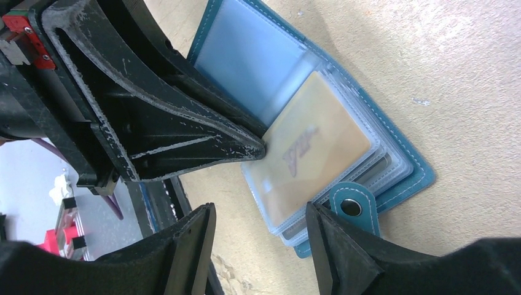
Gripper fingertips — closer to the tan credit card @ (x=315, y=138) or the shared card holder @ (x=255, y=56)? The tan credit card.
